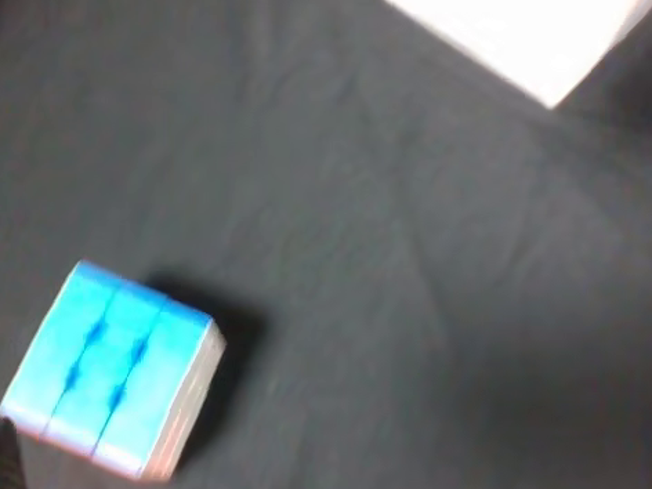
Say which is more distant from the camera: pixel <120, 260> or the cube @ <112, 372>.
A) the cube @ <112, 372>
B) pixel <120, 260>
B
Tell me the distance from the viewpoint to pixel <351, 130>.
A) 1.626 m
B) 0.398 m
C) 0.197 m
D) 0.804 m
B
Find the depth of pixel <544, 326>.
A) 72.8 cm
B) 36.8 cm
B
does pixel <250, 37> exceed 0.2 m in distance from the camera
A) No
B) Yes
B
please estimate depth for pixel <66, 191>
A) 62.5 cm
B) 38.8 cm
B
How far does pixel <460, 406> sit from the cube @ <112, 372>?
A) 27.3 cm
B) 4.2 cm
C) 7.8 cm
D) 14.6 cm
D
